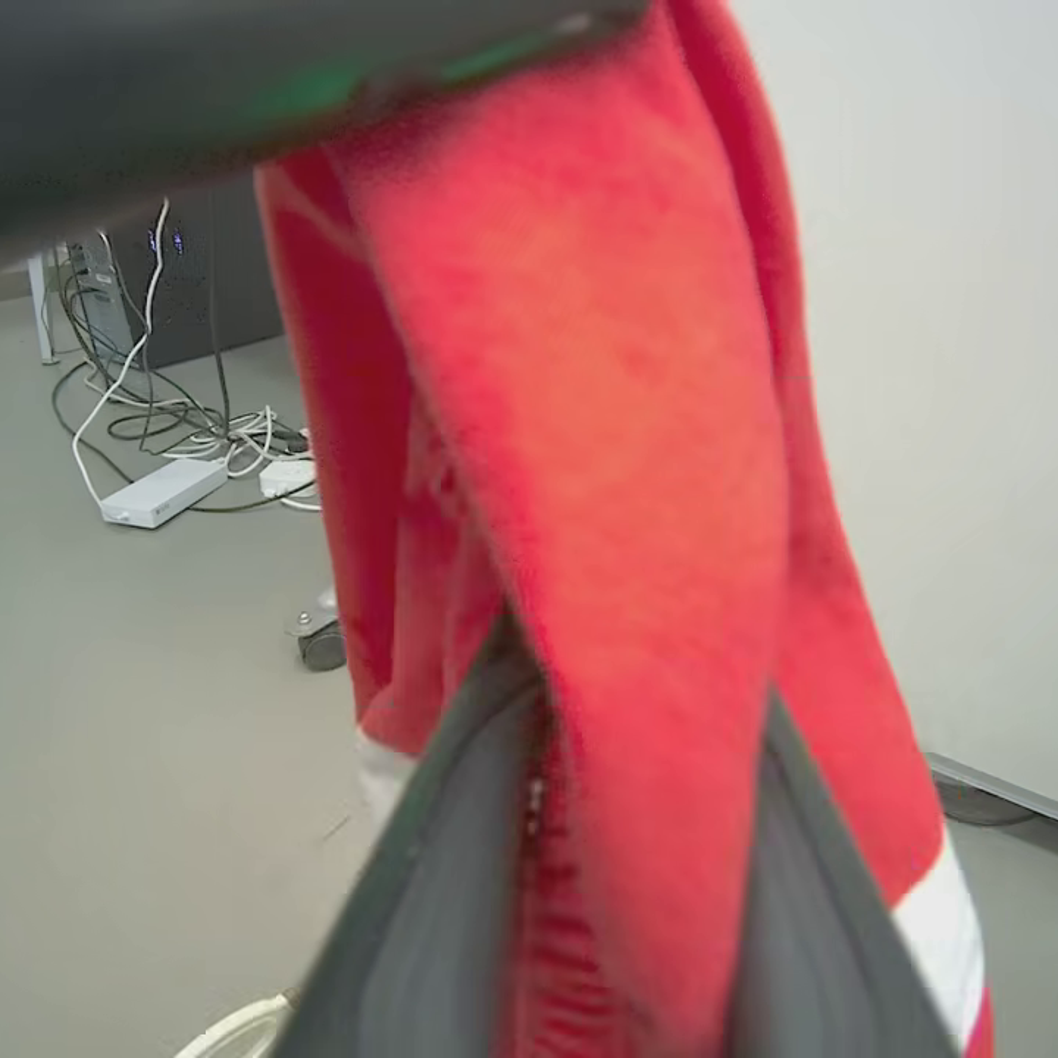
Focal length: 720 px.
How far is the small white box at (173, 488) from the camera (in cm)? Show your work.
True size ≈ 19.5 cm
Endpoints: (113, 522), (221, 462)
Size in the image = √((221 − 113)² + (522 − 462)²) = 124 px
Depth = focal length × true size ÷ size in the image = 720 × 19.5 ÷ 124 = 113.2 cm
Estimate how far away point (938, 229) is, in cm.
50.7
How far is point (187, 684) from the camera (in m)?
0.813
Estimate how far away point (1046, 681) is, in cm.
59.8
